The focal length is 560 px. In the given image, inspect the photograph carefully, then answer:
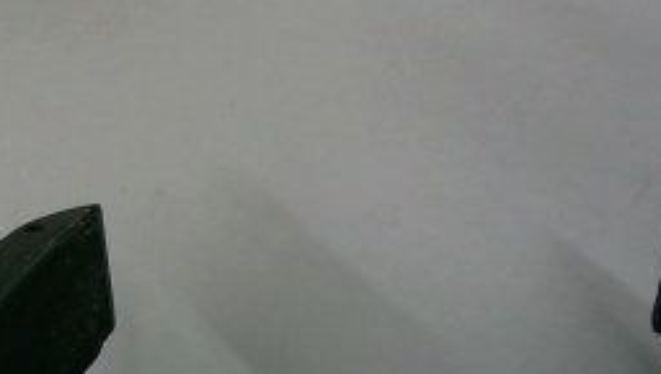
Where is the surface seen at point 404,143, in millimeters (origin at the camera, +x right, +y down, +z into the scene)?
(17, -10, 130)

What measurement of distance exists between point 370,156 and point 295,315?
40 mm

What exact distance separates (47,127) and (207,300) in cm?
6.4

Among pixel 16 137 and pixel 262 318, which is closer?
pixel 262 318

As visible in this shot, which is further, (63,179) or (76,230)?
(63,179)

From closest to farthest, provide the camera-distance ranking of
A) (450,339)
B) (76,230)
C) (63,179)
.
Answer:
(76,230) < (450,339) < (63,179)

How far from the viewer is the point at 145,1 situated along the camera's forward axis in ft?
0.508

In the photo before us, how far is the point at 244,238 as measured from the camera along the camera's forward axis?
0.125 meters

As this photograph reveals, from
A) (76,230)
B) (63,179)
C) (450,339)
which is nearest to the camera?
(76,230)

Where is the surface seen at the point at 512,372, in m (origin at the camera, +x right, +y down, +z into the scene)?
(0.035, 0.036, 0.108)

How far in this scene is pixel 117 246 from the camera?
0.419 feet

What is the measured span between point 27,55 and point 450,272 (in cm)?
12.5

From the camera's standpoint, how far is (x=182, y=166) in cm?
13.4

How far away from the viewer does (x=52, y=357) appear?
2.90 inches

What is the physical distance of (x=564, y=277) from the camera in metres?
0.114

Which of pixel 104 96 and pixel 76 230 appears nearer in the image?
pixel 76 230

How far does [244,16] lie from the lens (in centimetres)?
14.9

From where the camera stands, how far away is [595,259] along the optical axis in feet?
0.378

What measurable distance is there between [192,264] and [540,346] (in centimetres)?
7.4

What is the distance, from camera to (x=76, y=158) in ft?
0.452

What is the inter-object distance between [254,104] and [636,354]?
0.323ft

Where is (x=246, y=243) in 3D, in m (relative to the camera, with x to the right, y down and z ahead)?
(-0.019, 0.013, 0.124)
